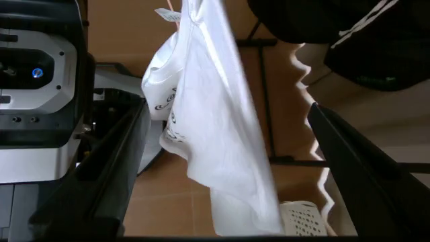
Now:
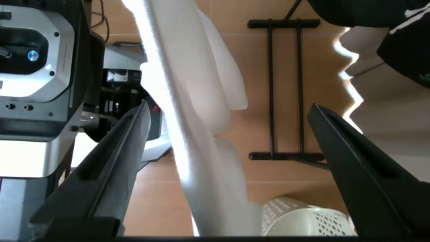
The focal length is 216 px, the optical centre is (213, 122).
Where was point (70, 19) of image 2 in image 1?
[72, 41]
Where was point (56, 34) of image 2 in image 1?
[61, 53]
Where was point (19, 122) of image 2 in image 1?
[26, 133]
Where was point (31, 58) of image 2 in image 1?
[35, 75]
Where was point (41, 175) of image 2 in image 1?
[53, 178]
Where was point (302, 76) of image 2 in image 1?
[267, 88]
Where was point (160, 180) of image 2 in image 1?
[140, 196]
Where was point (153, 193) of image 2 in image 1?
[134, 210]
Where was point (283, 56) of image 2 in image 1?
[249, 71]
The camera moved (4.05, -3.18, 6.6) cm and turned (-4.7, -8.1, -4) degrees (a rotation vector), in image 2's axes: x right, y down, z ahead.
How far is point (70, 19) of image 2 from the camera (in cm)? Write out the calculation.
Same point in image 1: (72, 41)
Lens distortion: small
Corrected for the turn = (72, 41) rotated by (4.7, 8.1, 4) degrees = (114, 19)
Parallax in x = 114 − 70 = 44 px
Pixels from centre = 114 − 213 = -99 px
Depth = (focal length × move right − pixels from centre × move ahead) ÷ parallax = (216 × 4.05 − (-99) × 6.6) ÷ 44 = (874.8 − (-653.4)) ÷ 44 = 1528.2 ÷ 44 = 34.7 cm
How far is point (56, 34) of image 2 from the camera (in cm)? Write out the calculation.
Same point in image 1: (61, 53)
Lens distortion: small
Corrected for the turn = (61, 53) rotated by (4.7, 8.1, 4) degrees = (104, 31)
Parallax in x = 104 − 56 = 48 px
Pixels from centre = 104 − 213 = -109 px
Depth = (focal length × move right − pixels from centre × move ahead) ÷ parallax = (216 × 4.05 − (-109) × 6.6) ÷ 48 = (874.8 − (-719.4)) ÷ 48 = 1594.2 ÷ 48 = 33.2 cm
